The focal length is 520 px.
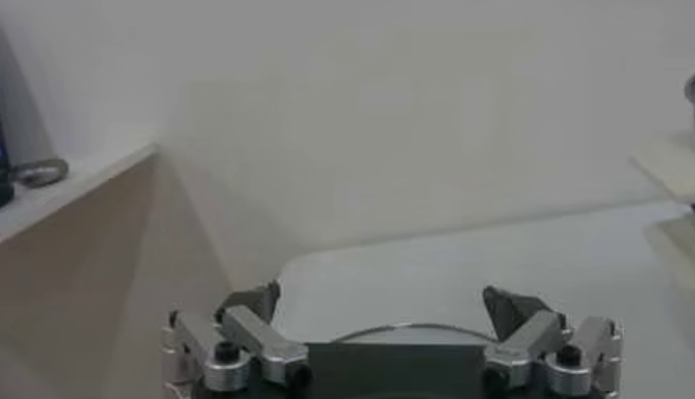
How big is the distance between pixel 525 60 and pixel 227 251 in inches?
20.15

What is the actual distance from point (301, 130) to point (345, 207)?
125mm

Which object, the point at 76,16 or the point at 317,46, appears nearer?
the point at 317,46

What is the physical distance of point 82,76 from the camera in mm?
757

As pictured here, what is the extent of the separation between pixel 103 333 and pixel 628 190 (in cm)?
87.3

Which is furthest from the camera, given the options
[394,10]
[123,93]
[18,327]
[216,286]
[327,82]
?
[18,327]

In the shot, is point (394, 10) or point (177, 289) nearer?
point (394, 10)

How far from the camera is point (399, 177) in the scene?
706 mm

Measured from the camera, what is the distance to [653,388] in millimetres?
392

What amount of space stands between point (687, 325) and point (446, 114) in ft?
1.155

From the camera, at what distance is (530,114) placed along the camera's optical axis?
2.095 ft

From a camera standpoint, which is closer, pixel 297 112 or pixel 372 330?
pixel 372 330

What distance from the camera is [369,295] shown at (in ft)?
2.018

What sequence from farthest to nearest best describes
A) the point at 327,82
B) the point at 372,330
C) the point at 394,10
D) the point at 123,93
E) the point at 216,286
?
the point at 216,286
the point at 123,93
the point at 327,82
the point at 394,10
the point at 372,330

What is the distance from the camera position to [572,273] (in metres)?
0.545

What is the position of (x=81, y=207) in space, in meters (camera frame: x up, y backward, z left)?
(-0.012, -0.843, 0.426)

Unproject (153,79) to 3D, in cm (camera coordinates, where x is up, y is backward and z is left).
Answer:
(17.1, -73.5, 27.5)

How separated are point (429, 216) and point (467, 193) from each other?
0.203ft

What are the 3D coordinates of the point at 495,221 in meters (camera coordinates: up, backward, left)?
(-0.029, -0.697, -0.200)

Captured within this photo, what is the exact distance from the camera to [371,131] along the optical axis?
2.270 feet

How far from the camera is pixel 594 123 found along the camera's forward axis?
0.626 m

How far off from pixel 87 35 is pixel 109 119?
0.399ft

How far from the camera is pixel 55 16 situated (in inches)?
28.88
